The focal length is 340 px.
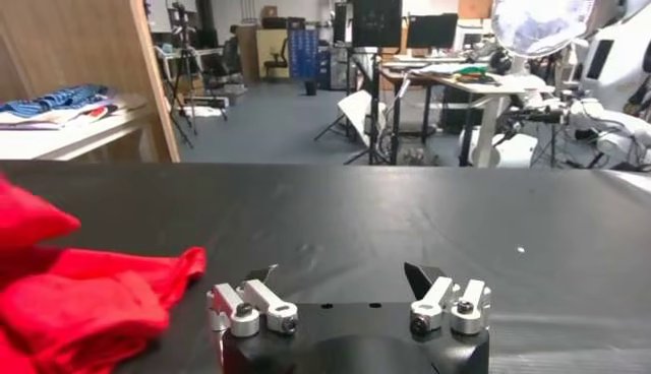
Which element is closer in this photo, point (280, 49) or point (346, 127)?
point (346, 127)

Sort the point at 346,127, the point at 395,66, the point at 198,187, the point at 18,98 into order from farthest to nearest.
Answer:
the point at 346,127 → the point at 395,66 → the point at 18,98 → the point at 198,187

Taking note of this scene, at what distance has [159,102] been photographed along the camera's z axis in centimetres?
100.5

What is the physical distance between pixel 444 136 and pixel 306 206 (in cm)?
328.3

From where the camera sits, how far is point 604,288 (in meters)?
0.32

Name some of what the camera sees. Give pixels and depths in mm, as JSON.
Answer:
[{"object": "T-shirt", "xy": [86, 294], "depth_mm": 270}]

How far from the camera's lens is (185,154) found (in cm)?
310.7

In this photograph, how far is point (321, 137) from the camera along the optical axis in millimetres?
3502

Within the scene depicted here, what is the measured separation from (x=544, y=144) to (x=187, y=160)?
3203 millimetres

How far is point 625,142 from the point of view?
4.454ft

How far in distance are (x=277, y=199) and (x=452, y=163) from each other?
2583 millimetres

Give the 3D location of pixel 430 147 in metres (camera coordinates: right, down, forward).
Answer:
(0.973, -0.424, 3.161)

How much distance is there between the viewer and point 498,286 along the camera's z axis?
12.69 inches

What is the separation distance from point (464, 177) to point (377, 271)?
29.0 cm

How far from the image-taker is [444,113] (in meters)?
3.71

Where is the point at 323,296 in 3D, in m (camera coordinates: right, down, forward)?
(-0.004, 0.097, 0.315)

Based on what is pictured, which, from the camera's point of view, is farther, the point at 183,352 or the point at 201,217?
the point at 201,217

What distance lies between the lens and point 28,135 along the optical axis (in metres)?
0.83
